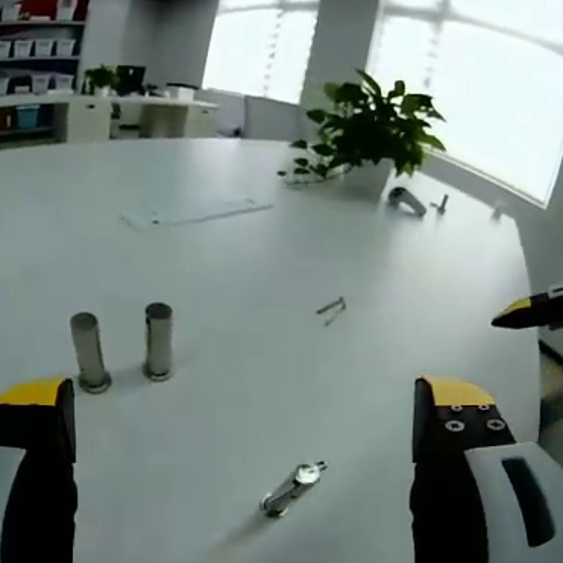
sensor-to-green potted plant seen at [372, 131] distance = 32.0 inches
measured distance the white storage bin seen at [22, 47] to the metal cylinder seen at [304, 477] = 206.7 inches
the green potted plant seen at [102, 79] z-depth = 106.0 inches
